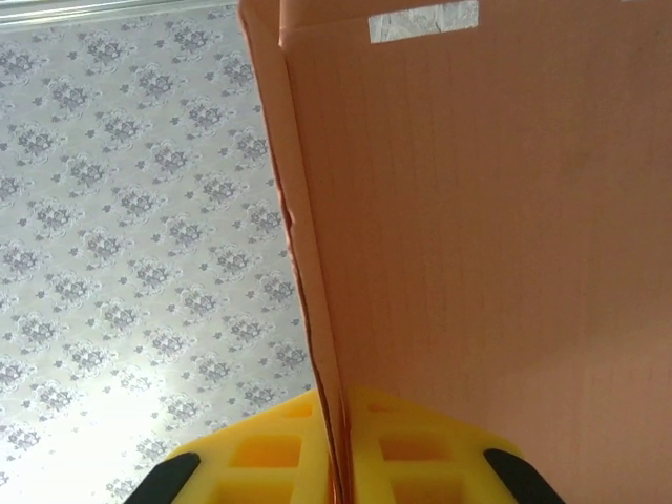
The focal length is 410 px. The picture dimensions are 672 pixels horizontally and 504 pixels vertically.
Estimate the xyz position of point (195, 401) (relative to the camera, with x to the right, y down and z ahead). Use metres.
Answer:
(-0.236, 0.248, 0.678)

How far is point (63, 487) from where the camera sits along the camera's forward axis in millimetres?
674

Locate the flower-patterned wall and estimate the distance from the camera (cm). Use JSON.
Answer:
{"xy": [135, 210], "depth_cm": 63.9}

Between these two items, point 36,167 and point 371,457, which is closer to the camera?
point 371,457

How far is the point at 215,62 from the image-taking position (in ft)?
2.058

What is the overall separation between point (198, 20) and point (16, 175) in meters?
0.366

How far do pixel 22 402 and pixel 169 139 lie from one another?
0.486 m

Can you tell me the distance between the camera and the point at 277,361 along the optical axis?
682 mm

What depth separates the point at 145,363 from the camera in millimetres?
665

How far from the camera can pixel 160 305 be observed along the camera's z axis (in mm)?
657

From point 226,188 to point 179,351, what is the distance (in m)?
0.276

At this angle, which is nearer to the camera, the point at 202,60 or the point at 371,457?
the point at 371,457

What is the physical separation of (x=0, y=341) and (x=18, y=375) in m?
0.060

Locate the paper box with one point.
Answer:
(473, 264)

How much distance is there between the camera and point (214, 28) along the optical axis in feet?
2.040

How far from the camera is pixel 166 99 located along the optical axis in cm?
62.6

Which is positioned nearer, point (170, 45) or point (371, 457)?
point (371, 457)

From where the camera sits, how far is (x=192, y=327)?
665mm

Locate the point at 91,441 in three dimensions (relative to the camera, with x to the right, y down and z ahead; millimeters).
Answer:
(-406, 313, 670)
